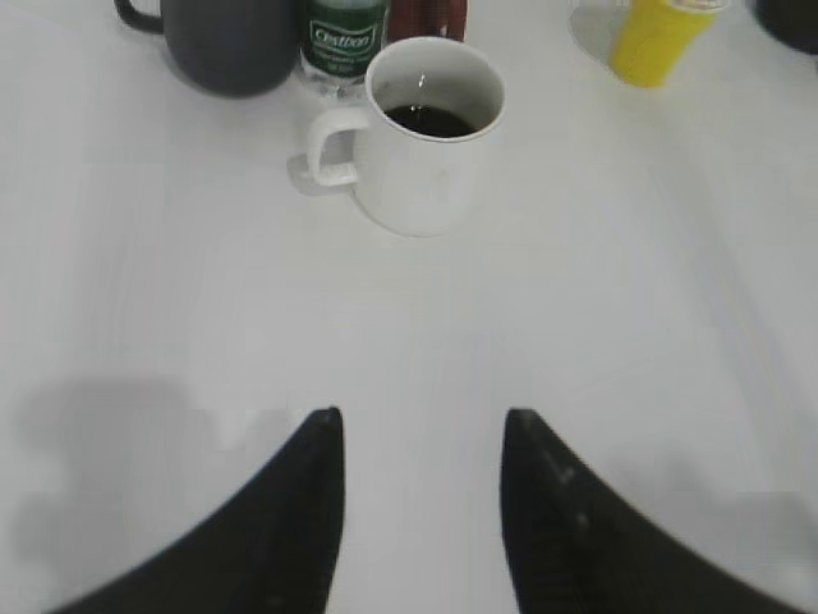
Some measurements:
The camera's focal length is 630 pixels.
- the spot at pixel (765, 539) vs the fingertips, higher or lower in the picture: lower
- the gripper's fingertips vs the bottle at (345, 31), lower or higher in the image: lower
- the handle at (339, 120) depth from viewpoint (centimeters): 34.7
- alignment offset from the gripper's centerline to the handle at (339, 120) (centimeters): 4.3 to the left, 3.6 up
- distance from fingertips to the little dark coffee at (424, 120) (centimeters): 32.5
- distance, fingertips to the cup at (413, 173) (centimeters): 25.2
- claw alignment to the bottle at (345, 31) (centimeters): 4.5 to the left, 8.2 up
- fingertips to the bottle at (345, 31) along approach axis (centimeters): 33.0
